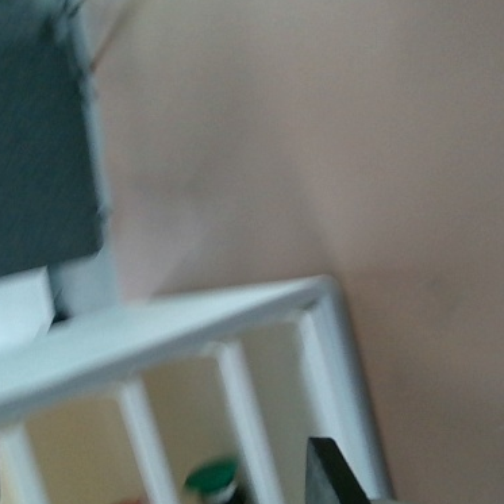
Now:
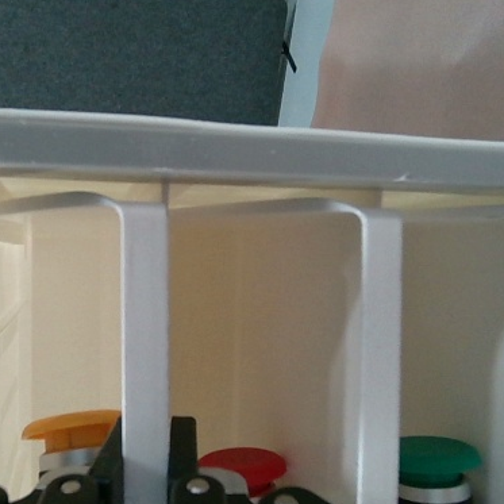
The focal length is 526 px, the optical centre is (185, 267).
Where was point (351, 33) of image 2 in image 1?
[119, 150]
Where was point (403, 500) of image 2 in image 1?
[204, 503]
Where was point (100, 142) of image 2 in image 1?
out of view
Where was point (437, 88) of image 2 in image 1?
[181, 202]
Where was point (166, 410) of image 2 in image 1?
out of view
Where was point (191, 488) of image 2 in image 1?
on the gripper
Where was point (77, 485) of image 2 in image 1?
on the gripper
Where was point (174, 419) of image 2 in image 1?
on the gripper
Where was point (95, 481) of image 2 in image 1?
on the gripper
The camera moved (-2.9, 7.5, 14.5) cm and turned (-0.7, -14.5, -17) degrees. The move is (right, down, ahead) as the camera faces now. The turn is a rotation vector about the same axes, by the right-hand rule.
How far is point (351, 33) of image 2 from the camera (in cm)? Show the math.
Same point in image 1: (119, 150)
Lens distortion: small
With the camera's turn undone = (119, 150) rotated by (0.7, 14.5, 17) degrees = (290, 148)
Disparity in y = 148 − 33 = 115 px
Pixels from centre = 148 − 267 = -119 px
Depth = (focal length × move down − pixels from centre × move ahead) ÷ disparity = (526 × 7.5 − (-119) × 14.5) ÷ 115 = (3945 − (-1725.5)) ÷ 115 = 5670.5 ÷ 115 = 49.3 cm
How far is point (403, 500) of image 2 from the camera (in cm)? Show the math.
Same point in image 1: (204, 503)
Lens distortion: small
With the camera's turn undone = (204, 503) rotated by (0.7, 14.5, 17) degrees = (267, 516)
Disparity in x = 267 − 403 = -136 px
Pixels from centre = 267 − 185 = 82 px
Depth = (focal length × move right − pixels from centre × move ahead) ÷ disparity = (526 × (-2.9) − 82 × 14.5) ÷ (-136) = (-1525.4 − 1189) ÷ (-136) = -2714.4 ÷ (-136) = 20.0 cm
